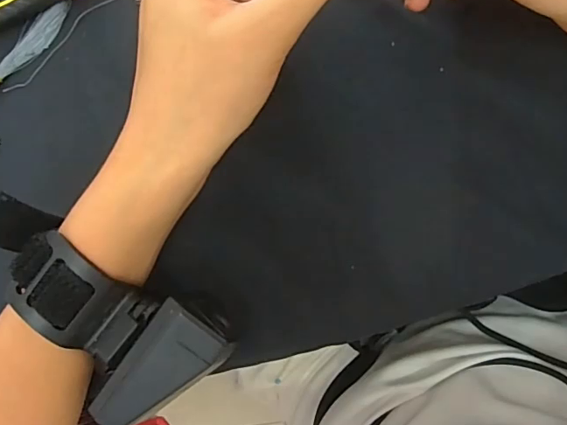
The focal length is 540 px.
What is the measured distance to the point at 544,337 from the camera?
1.165 feet

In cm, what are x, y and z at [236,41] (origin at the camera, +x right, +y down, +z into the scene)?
(-1.6, -5.8, 17.4)

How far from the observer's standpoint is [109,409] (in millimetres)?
206

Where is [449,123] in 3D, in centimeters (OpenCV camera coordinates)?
(7.4, -3.9, 22.7)

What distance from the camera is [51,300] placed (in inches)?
7.28

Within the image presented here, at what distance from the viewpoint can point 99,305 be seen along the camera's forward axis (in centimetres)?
19.7

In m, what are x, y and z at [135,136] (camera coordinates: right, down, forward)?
(-0.052, -0.027, 0.183)

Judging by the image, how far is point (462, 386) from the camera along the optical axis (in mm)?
343

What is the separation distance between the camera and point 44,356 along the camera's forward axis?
19.3cm

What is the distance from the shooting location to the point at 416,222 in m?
0.223

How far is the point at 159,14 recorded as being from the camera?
17.9cm

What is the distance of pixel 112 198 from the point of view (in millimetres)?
184
